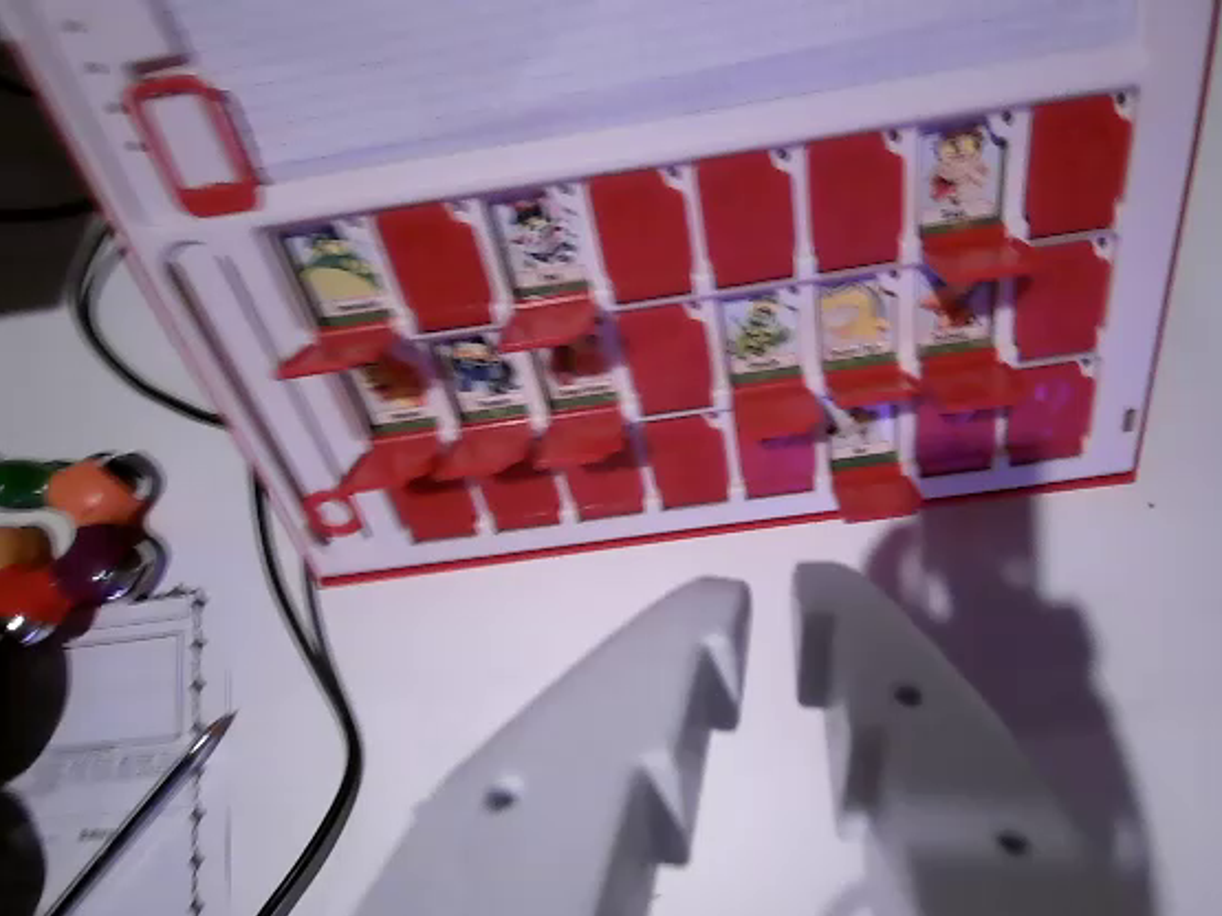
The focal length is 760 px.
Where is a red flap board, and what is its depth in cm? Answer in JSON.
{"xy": [639, 210], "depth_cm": 22.1}
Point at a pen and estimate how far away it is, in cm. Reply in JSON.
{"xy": [203, 747], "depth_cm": 29.0}
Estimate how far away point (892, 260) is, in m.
0.232
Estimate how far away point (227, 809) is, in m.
0.285
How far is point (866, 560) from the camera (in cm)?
28.7
